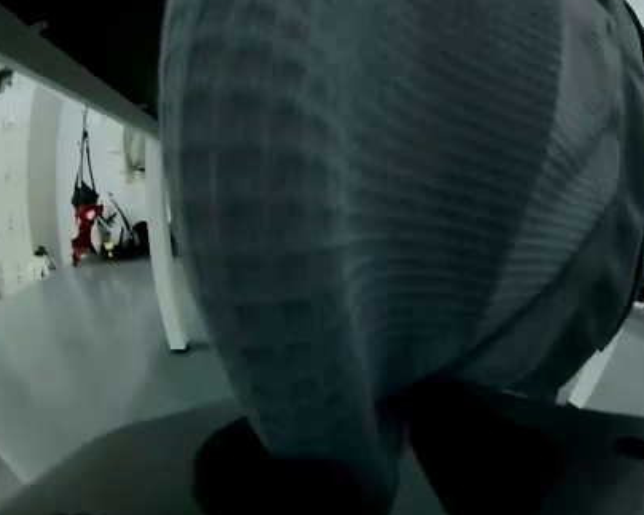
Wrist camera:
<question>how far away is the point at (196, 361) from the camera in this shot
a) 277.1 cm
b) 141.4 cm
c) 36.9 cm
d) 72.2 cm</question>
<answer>d</answer>
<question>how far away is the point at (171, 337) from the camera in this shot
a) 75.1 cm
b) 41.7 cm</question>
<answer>a</answer>
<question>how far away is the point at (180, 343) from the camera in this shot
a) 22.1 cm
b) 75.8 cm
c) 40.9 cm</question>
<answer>b</answer>
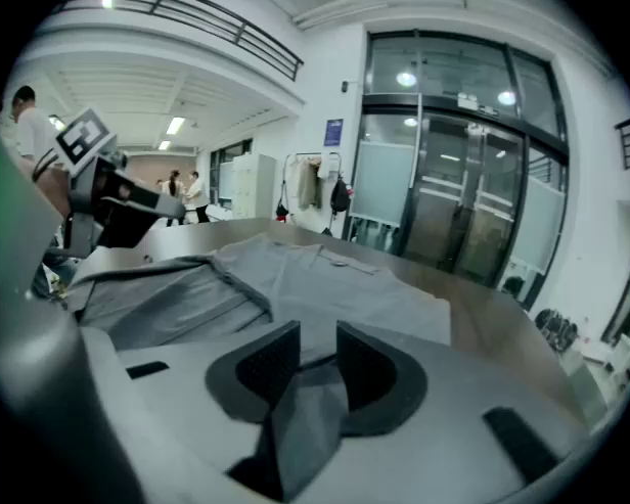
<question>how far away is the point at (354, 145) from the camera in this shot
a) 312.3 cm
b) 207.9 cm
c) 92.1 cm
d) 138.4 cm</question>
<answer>b</answer>
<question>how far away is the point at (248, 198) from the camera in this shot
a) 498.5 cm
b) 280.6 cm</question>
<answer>b</answer>
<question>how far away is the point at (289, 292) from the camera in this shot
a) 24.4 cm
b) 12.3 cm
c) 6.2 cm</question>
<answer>a</answer>
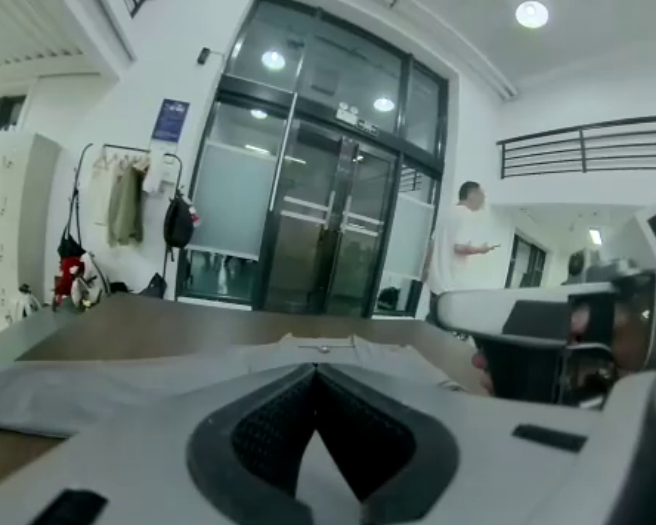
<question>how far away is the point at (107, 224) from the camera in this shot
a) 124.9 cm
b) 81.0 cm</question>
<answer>a</answer>
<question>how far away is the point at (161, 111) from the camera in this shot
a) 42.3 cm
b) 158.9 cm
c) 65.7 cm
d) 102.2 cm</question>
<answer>b</answer>
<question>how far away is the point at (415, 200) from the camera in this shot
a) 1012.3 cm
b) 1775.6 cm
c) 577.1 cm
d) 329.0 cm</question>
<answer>d</answer>
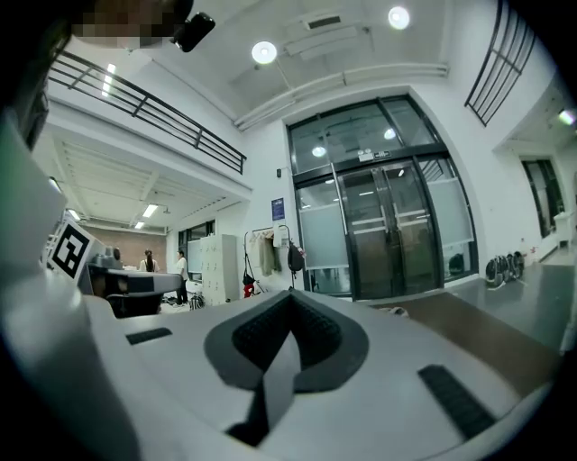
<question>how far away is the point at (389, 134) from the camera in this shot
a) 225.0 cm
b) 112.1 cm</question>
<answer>a</answer>
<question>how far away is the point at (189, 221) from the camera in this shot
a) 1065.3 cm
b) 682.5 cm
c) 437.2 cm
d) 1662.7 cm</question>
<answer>c</answer>
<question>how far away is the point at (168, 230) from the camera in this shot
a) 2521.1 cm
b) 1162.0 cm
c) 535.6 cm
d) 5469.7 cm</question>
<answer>c</answer>
